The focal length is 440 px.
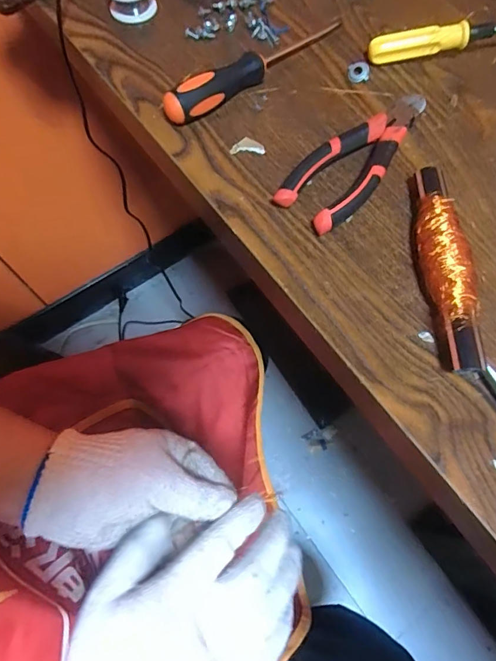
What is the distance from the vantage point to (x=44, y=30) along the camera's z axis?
0.548 m

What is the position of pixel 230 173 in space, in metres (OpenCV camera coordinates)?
(-0.014, -0.122, 0.343)

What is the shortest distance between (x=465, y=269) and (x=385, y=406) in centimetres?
10.3

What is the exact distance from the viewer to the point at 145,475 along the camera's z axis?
30.0 centimetres

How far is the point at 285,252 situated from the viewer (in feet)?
1.034

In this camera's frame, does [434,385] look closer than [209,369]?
Yes

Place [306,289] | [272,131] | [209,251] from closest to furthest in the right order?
1. [306,289]
2. [272,131]
3. [209,251]

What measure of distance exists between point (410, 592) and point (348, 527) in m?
0.165

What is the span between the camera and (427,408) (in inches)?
10.62

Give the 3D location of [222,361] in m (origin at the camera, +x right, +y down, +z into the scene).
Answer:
(-0.031, 0.039, 0.556)

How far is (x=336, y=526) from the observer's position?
0.914 metres

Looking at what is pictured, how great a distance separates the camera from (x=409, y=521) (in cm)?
91.2

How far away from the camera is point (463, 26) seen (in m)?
0.352

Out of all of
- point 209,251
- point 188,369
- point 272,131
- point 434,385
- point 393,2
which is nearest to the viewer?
point 434,385

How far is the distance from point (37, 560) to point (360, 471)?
29.72 inches

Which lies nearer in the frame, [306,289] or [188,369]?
[306,289]

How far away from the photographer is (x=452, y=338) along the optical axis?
26.9 cm

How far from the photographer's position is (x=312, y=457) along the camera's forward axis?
38.63 inches

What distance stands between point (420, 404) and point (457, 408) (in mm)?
22

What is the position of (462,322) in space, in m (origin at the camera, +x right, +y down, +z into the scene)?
(0.133, -0.005, 0.267)

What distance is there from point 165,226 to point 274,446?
57.2 centimetres

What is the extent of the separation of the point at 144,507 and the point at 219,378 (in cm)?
26.0
